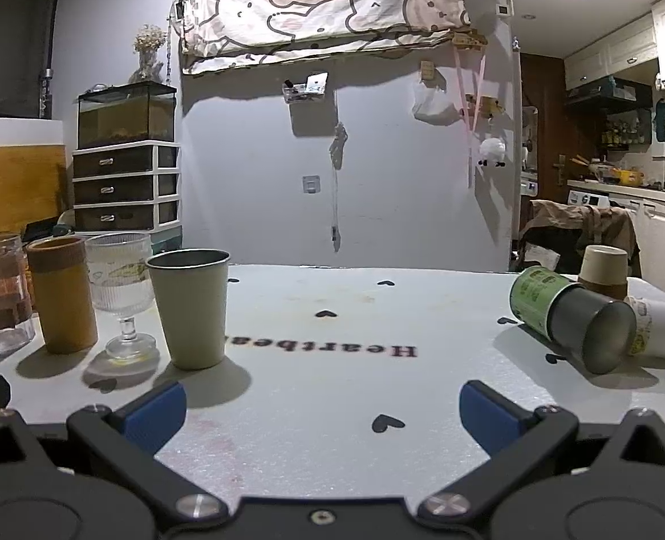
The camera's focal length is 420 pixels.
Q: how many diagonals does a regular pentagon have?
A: A regular pentagon has five diagonals.
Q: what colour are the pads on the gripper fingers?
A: The gripper pads are blue.
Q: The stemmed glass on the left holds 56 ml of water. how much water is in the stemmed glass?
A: 56 ml
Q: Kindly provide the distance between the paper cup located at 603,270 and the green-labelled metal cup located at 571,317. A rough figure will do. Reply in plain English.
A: Straight line: 10 cm.
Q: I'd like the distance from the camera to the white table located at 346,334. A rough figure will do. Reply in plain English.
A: Roughly 48 cm from the viewpoint.
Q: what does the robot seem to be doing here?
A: probably sorting or moving cups on a table
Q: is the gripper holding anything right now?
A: no, it's empty
